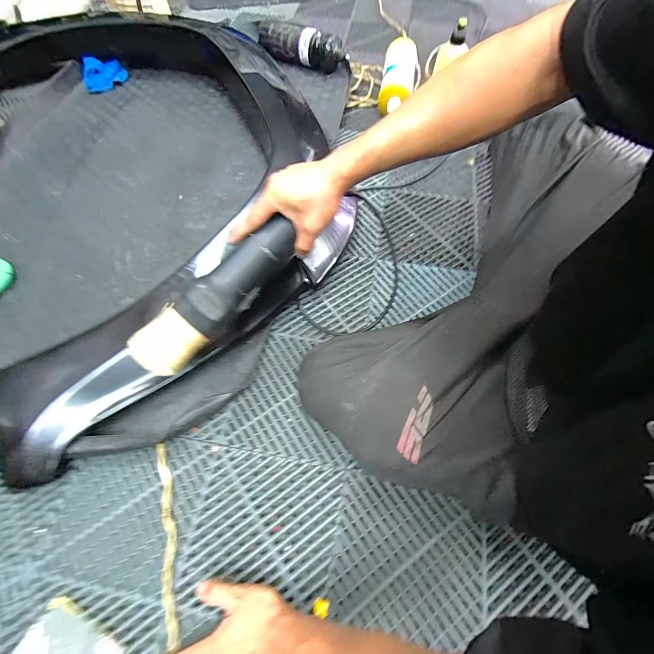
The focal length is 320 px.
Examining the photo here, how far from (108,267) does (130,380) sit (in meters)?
0.30

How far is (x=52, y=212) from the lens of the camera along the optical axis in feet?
2.29

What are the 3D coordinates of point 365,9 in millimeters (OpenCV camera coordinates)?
(129, -1056, 1076)

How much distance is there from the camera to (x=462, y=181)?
2.447 ft

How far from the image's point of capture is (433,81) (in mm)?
330

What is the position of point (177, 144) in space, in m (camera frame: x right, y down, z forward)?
(-0.362, -0.443, 0.786)

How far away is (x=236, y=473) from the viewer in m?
0.49

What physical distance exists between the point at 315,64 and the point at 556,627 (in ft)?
3.75

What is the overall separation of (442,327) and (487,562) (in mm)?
325

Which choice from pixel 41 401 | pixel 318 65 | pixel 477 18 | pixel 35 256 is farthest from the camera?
pixel 477 18

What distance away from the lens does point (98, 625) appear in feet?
1.34

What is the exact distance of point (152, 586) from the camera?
1.406ft

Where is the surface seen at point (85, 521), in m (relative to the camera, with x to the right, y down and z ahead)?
(-0.342, 0.276, 0.459)

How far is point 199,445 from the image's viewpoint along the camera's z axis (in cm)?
50.4

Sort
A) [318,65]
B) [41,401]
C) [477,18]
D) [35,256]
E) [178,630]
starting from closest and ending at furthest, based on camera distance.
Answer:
1. [178,630]
2. [41,401]
3. [35,256]
4. [318,65]
5. [477,18]

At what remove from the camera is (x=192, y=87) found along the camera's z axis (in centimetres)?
89.5

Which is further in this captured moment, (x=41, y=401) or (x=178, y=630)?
(x=41, y=401)

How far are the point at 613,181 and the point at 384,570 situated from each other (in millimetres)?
607

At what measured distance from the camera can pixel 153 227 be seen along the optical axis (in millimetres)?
686

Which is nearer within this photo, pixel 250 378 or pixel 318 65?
pixel 250 378

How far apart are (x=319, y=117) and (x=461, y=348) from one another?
0.76 meters

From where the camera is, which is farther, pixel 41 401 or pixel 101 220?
pixel 101 220

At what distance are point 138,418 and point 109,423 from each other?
0.131 feet
